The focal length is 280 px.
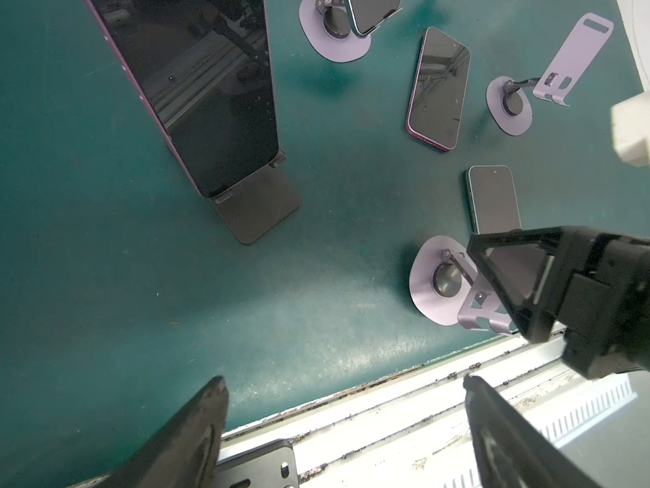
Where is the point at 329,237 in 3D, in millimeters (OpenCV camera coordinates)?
(6, -7, 285)

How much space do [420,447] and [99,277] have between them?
32.2 cm

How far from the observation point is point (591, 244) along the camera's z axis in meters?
0.131

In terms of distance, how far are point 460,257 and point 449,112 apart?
18.0 centimetres

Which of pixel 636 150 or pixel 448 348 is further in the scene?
pixel 448 348

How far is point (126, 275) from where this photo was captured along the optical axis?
236mm

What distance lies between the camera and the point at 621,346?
13.0 cm

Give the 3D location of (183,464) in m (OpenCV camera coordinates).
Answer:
(-0.035, 0.052, 0.075)

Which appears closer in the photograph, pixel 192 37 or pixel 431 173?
pixel 192 37

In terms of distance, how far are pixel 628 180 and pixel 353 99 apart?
19.91 inches

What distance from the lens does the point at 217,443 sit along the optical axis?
0.092m

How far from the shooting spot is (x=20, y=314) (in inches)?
8.54

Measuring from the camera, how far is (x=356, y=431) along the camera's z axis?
26.8cm

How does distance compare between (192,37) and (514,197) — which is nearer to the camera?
(192,37)

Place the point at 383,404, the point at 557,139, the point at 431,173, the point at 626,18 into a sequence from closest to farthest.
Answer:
the point at 383,404 < the point at 431,173 < the point at 557,139 < the point at 626,18

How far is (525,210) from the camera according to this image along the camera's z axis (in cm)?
36.4

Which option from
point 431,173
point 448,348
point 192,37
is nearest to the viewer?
point 192,37

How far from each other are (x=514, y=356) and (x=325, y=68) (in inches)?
15.34

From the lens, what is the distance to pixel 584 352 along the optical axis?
12.9 cm

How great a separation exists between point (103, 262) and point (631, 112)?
356mm

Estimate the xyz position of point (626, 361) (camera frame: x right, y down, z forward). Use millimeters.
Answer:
(155, 56, 133)

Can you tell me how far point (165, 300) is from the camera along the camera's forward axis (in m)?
0.241

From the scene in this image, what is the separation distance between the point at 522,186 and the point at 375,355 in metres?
0.301
